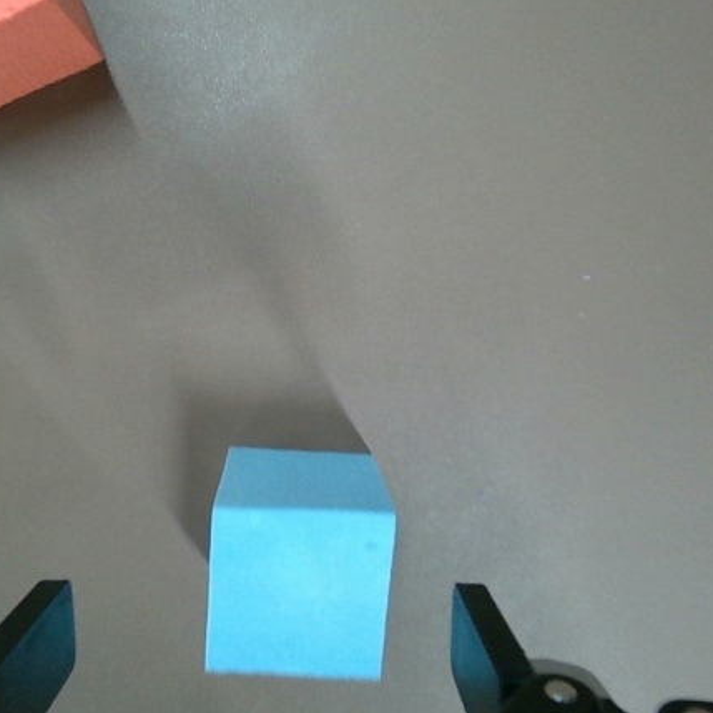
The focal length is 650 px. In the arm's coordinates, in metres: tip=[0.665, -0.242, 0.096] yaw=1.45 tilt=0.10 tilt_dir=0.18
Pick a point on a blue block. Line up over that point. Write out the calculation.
Blue block: pixel (301, 562)
Spot straight below the gripper: (266, 540)
Error right in the image: about 0.011 m
Error up in the image: about -0.008 m
Image right, in the arm's axes = (cos(yaw), sin(yaw)) = (cos(1.45), sin(1.45)) = (0.121, 0.993)
Image up, in the arm's axes = (-sin(yaw), cos(yaw)) = (-0.993, 0.121)
Move = error right * image right + error up * image up = 0.011 * (0.121, 0.993) + (-0.008) * (-0.993, 0.121) = (0.009, 0.010) m
Goal = tip + move = (0.665, -0.242) + (0.009, 0.010) = (0.674, -0.232) m
Length of the move = sqrt(0.009^2 + 0.010^2) = 0.013 m
Lined up before the move (within 0.02 m)? 0.013 < 0.02, so yes
